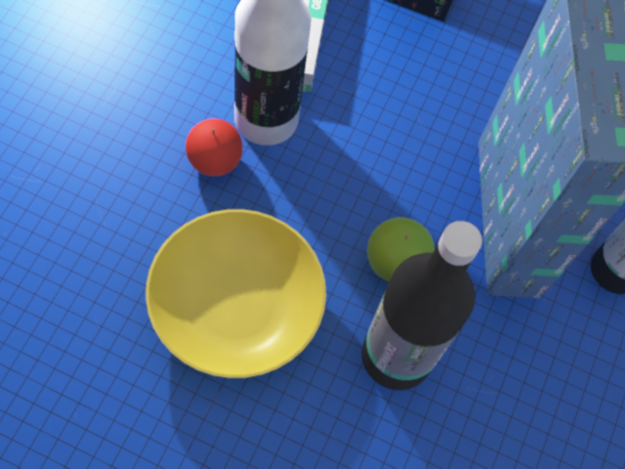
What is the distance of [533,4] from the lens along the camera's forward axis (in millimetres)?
1195

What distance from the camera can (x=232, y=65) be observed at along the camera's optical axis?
3.674ft

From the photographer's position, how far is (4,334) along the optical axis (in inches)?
37.77

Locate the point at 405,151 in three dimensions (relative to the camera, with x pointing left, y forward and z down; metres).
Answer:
(-0.109, 1.090, -0.096)

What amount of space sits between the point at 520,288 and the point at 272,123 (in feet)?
1.062

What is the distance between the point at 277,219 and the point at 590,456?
0.404 meters

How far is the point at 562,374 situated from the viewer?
99.3 cm

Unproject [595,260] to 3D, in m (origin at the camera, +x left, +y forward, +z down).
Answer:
(-0.311, 1.034, 0.028)

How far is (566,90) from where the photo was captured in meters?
0.797

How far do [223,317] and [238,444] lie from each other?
0.134 m

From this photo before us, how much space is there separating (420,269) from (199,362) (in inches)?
10.81

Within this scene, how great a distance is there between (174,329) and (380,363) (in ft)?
0.703

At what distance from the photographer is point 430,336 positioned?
808mm

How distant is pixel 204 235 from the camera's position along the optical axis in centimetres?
99.8

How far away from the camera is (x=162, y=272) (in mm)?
971

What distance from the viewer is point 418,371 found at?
0.910 metres

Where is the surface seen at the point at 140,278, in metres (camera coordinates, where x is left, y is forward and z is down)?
(0.186, 0.997, 0.048)
